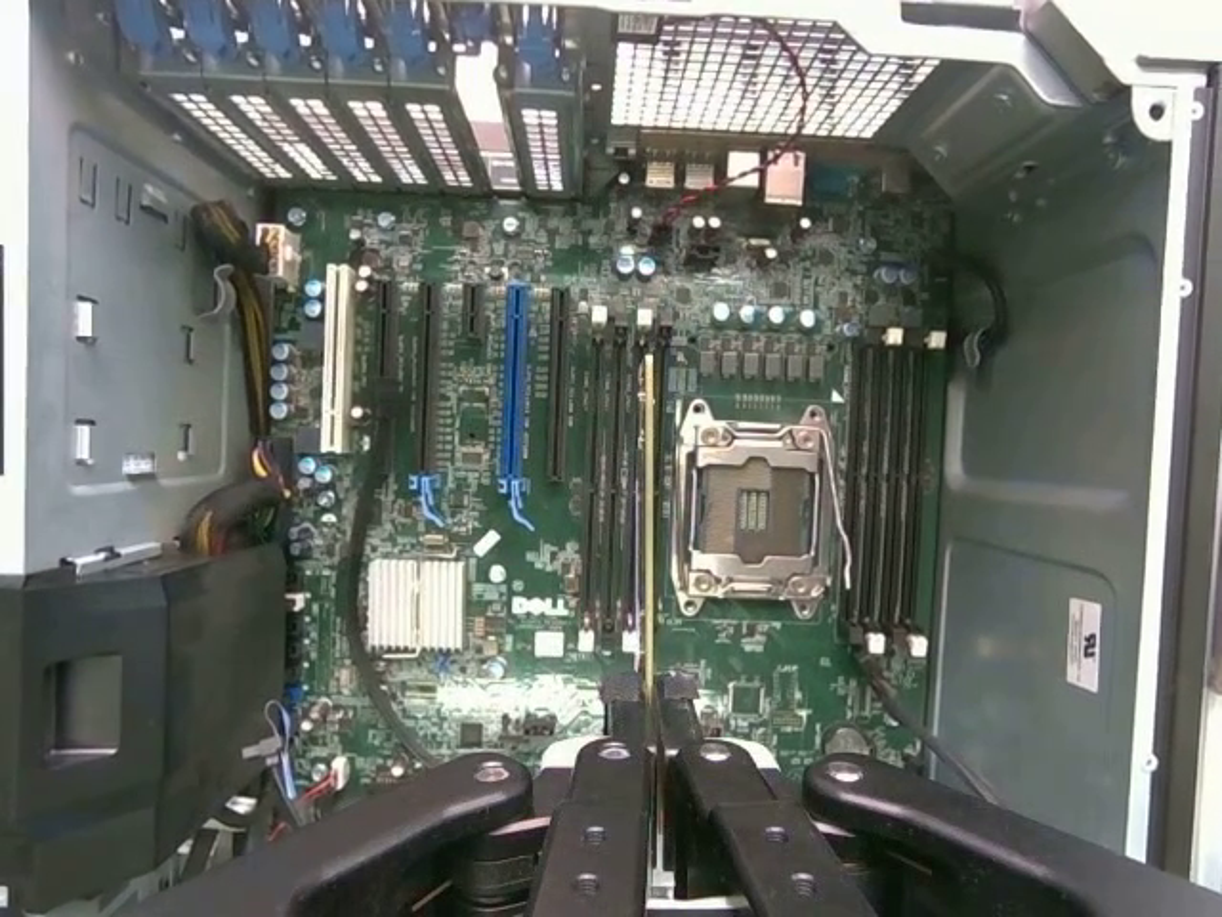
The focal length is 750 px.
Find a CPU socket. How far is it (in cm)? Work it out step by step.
Pixel: (753, 533)
Edges: (750, 599), (756, 423)
Size in pixels = √((756 - 750)² + (599 - 423)²) = 176 px
Physical size ≈ 8.4 cm
Depth = focal length · physical size / size in pixels = 750 · 8.4 / 176 = 35.8 cm
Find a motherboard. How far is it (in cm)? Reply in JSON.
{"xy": [669, 434], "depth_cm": 35.9}
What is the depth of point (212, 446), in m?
0.32
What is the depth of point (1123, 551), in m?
0.24
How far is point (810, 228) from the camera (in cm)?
35.8
